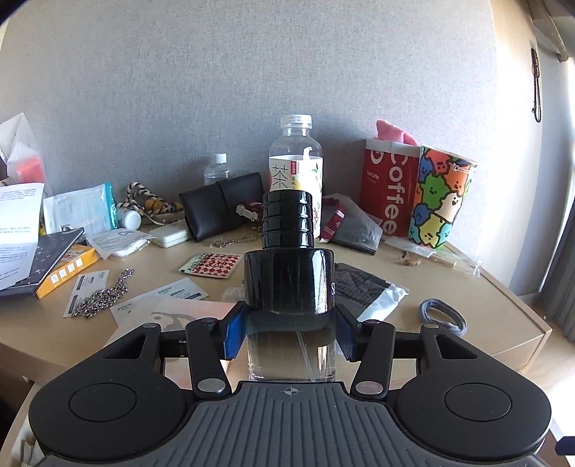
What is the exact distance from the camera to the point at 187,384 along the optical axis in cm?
13.1

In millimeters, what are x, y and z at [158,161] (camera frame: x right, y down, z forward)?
(-255, -164, 451)

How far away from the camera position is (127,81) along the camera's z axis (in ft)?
1.233

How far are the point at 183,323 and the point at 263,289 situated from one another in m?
0.102

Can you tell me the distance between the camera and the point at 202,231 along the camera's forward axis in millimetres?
374

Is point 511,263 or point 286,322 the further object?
point 511,263

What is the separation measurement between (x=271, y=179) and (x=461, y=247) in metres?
0.522

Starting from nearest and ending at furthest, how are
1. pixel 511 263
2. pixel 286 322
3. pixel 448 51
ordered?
pixel 286 322 < pixel 448 51 < pixel 511 263

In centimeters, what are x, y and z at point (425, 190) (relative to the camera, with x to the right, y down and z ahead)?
(18.7, -7.9, 33.4)

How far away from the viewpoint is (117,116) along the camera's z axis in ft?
1.321

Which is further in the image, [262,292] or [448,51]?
[448,51]

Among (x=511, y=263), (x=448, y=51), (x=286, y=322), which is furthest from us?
(x=511, y=263)

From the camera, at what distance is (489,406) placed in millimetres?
43

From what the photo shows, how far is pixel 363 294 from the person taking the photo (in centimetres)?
21.4

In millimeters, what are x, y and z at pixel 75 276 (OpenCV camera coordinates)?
(-279, 38, 261)

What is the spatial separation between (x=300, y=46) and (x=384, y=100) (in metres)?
0.189

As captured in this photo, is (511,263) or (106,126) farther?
(511,263)

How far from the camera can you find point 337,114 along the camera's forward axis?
44.4 cm

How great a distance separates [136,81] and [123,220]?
0.907 feet

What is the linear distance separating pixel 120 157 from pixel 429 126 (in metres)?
0.633

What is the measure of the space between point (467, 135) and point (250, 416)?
25.43 inches

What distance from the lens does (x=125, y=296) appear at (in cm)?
23.7

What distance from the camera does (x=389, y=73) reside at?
412 mm
